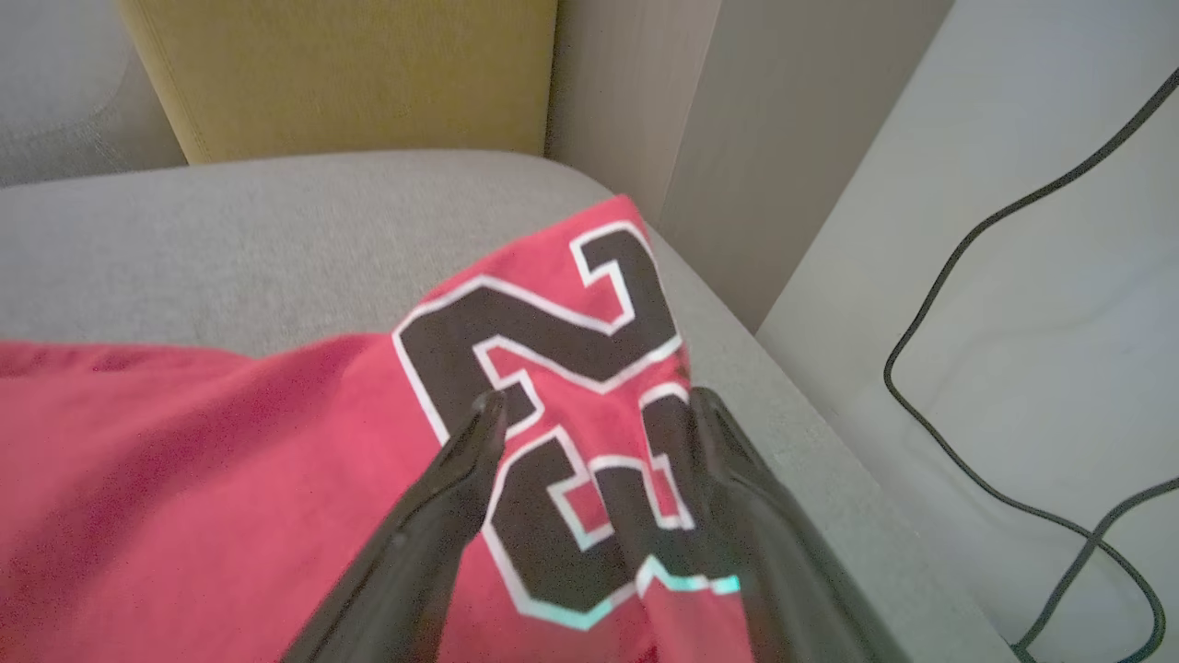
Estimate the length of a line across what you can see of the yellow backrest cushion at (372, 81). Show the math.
Actual size ≈ 28.7 cm
Edges: (152, 81), (548, 81)
Size in pixels = 548 - 152 = 396 px
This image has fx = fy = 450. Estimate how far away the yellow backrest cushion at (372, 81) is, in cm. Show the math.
Distance = focal length · actual size / size in pixels = 450 · 28.7 / 396 = 32.6 cm
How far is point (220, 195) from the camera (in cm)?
22.1
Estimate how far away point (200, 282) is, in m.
0.17
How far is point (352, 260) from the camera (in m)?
0.20
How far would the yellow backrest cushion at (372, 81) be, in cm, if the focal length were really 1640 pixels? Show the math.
Distance = focal length · actual size / size in pixels = 1640 · 28.7 / 396 = 118.9 cm
